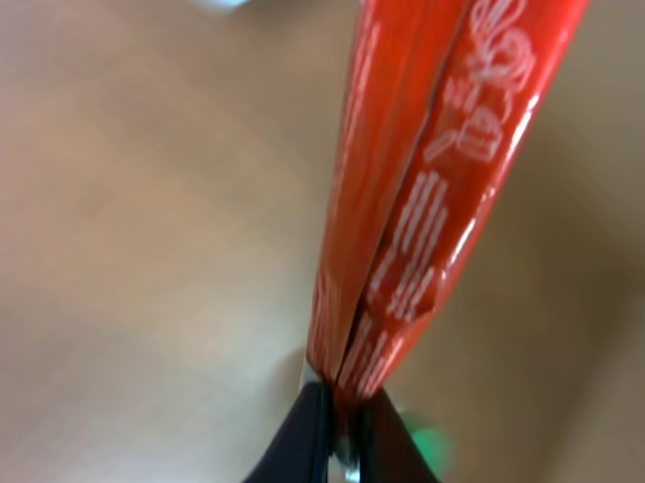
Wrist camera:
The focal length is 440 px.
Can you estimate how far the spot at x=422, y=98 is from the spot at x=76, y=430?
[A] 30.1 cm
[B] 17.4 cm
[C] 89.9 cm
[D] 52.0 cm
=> A
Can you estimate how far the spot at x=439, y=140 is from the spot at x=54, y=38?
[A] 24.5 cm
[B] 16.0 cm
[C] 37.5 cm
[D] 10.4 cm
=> A
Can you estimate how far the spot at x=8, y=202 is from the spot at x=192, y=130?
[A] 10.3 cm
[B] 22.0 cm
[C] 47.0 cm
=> A
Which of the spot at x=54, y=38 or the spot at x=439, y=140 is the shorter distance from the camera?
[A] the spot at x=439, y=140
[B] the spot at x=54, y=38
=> A
